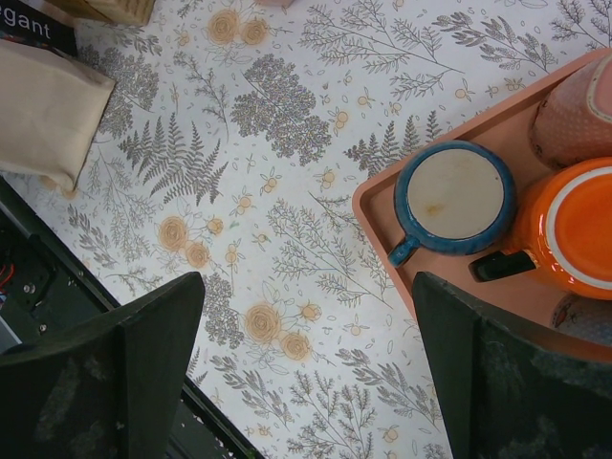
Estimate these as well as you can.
<question>Which is in closer range of the fingertips, the tray near <382, 205> or the orange pot near <574, 225>?
A. the tray B. the orange pot</question>
<answer>B</answer>
<question>Left or right of the gripper: the blue mug near <453, 196>?
A. left B. right</question>
<answer>B</answer>
<question>Measured only along the gripper's pointing direction, how far away from the fingertips is the blue mug near <453, 196>?
A. 63 millimeters B. 102 millimeters</question>
<answer>B</answer>
<question>How far sideways must you move the gripper to be aligned with the beige cloth near <43, 114>?
A. 301 millimeters right B. 301 millimeters left</question>
<answer>B</answer>
<question>How far forward, along the gripper's axis, is the beige cloth near <43, 114> from the tips of the jaws?
A. 296 millimeters B. 148 millimeters</question>
<answer>A</answer>
